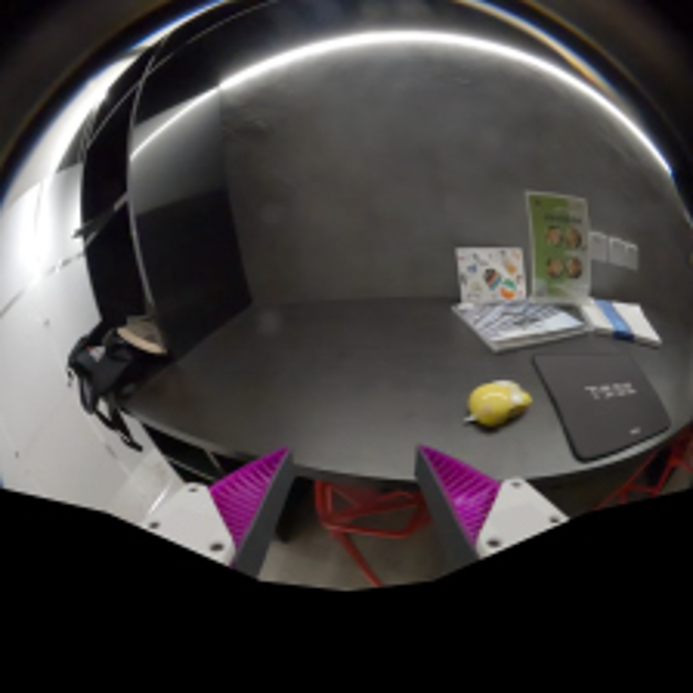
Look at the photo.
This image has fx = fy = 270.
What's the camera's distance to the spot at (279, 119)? ~61.4 centimeters
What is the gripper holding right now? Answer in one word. Nothing
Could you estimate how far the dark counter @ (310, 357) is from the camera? ~53.8 centimeters
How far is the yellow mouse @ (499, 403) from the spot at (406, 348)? ~24.3 centimeters
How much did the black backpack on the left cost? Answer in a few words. Can't tell from the photo.
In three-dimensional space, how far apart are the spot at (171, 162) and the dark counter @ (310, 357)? ~70.3 centimeters
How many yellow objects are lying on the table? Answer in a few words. Just one.
